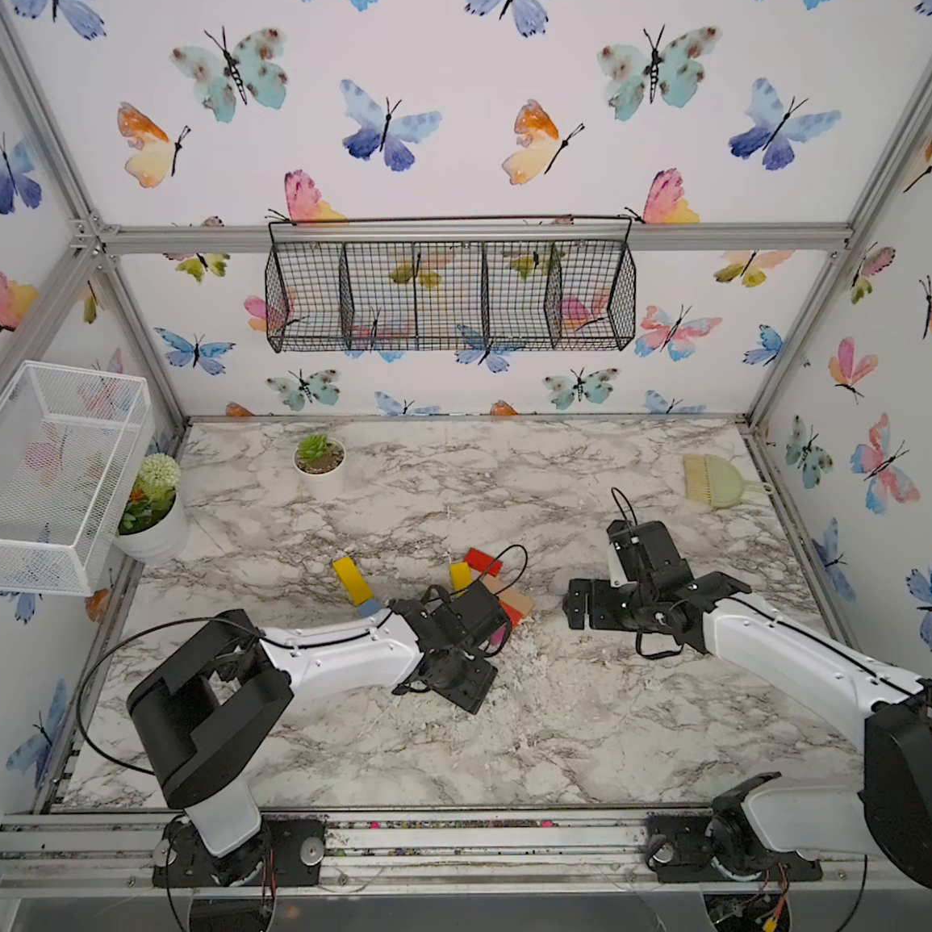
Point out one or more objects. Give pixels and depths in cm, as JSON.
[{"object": "yellow block long", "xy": [361, 593], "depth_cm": 98.3}, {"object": "aluminium front rail", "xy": [597, 846], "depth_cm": 76.3}, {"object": "small potted succulent", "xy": [319, 458], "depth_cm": 105.8}]
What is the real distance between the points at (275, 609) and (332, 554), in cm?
12.9
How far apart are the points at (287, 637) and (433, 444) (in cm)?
72.4
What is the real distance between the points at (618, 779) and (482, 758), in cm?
18.3
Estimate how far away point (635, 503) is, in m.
1.105
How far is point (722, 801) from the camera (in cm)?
68.0
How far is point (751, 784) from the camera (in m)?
0.673
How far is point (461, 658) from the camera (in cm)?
74.6
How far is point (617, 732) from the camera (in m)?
0.851
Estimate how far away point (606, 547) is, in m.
1.037
